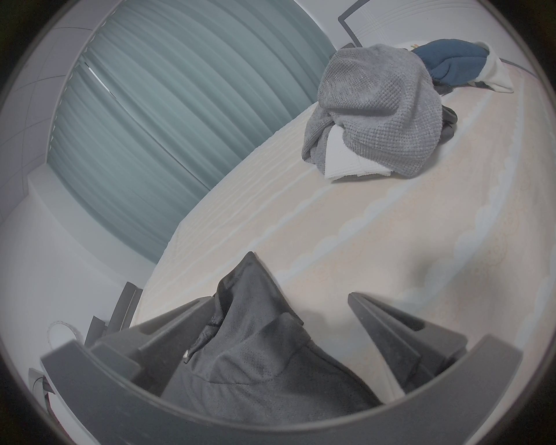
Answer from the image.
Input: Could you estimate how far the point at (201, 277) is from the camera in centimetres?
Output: 26.4cm.
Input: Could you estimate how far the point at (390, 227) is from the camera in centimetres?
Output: 10.4cm.
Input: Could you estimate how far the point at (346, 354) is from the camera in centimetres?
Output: 6.9cm.
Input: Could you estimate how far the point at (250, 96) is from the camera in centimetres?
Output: 96.5cm.
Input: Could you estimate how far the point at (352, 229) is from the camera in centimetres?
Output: 12.7cm.
